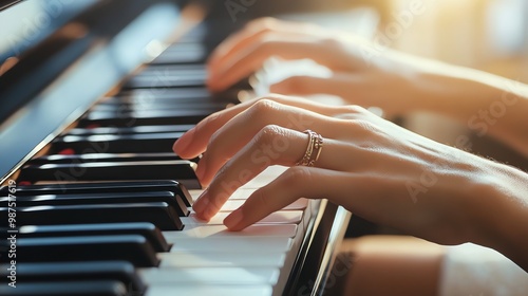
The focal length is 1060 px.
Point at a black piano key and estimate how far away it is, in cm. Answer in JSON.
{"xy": [106, 188], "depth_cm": 49.9}
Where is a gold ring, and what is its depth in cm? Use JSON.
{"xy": [312, 149], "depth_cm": 48.9}
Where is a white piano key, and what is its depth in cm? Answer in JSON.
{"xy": [209, 276], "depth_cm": 43.1}
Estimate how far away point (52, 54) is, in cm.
64.1
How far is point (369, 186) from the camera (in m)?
0.49
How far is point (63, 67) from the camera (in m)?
0.64
